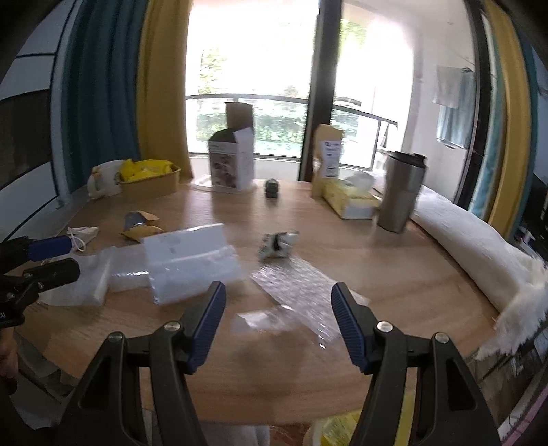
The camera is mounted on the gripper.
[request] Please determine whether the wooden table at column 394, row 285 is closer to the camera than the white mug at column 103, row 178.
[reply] yes
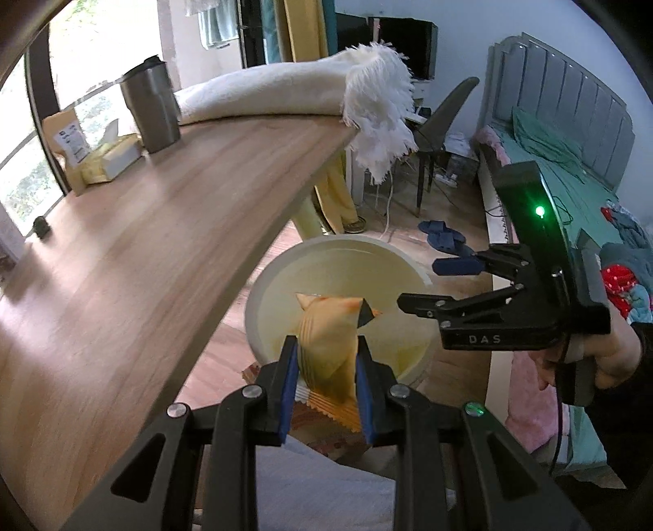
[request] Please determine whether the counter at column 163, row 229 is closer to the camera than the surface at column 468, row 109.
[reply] yes
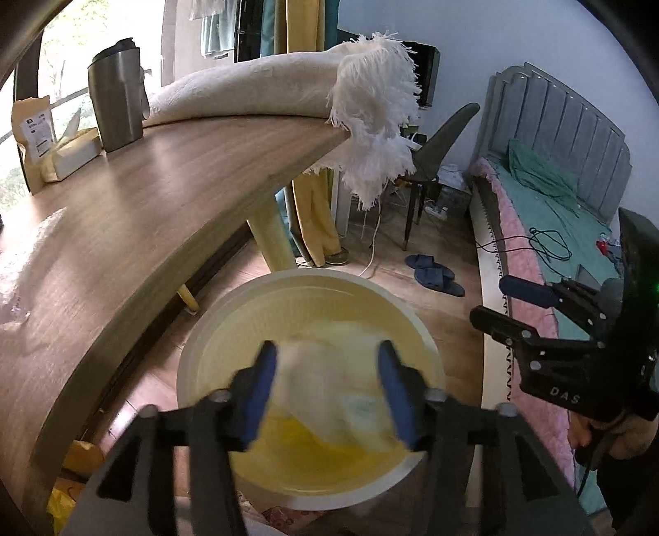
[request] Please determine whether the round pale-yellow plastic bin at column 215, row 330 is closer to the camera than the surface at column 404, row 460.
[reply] no
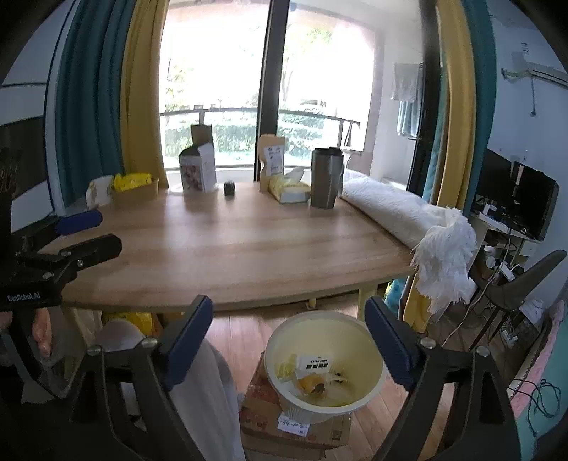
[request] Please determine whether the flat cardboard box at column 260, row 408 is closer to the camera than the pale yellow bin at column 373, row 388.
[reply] no
